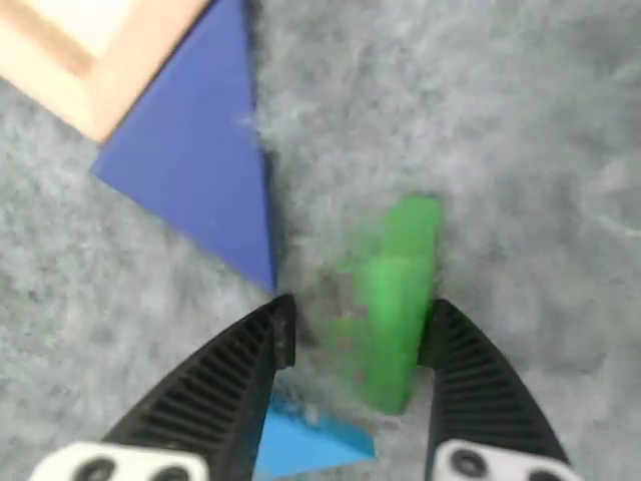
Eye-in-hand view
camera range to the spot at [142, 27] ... 0.087 metres
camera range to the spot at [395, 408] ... 0.126 metres
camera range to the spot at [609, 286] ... 0.123 metres
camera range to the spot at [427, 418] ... 0.136 metres
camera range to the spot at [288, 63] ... 0.098 metres
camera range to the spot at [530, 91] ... 0.102 metres
